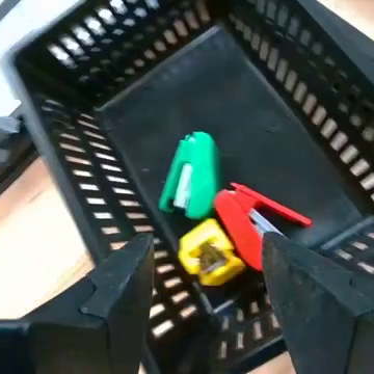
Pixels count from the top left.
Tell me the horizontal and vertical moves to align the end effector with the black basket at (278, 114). 38 mm right; 32 mm up
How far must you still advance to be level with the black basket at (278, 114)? 69 mm
